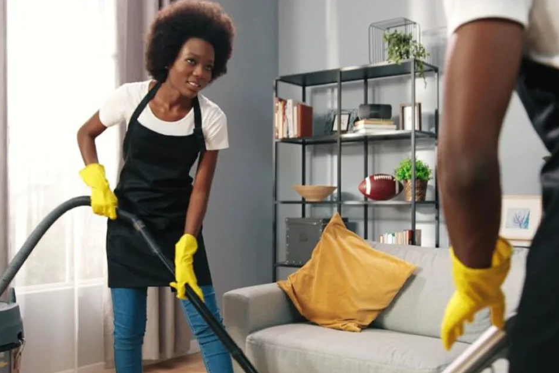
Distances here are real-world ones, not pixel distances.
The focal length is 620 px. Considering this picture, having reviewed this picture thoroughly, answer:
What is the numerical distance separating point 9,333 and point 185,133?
0.91 m

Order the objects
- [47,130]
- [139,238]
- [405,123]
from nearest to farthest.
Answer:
1. [139,238]
2. [47,130]
3. [405,123]

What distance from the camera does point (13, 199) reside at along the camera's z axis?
3033 millimetres

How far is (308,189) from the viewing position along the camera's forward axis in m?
4.10

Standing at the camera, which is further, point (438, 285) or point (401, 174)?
point (401, 174)

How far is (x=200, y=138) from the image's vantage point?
2.29 m

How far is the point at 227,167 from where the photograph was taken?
434 cm

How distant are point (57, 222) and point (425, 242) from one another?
2.22 meters

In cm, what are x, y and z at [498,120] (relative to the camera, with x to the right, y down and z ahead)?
(25, -8, 72)

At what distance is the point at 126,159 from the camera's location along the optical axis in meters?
2.33

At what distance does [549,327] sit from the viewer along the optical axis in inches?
27.8

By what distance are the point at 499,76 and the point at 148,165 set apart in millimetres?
1723

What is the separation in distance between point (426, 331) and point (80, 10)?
2.43 metres

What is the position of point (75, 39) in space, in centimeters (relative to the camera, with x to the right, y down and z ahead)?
(-110, -79, 331)

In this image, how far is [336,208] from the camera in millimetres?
4330

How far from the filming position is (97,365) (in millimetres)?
3414

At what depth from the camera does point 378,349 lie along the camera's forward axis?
2.35m

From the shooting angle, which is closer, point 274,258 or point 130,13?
point 130,13

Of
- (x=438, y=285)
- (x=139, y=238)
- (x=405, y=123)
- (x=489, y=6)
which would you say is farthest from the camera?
(x=405, y=123)

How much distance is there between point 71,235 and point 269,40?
88.3 inches

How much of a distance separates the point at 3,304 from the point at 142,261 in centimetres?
48

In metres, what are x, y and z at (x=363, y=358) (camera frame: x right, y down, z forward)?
(0.31, 0.65, 2.32)

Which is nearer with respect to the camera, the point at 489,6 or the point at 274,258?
the point at 489,6
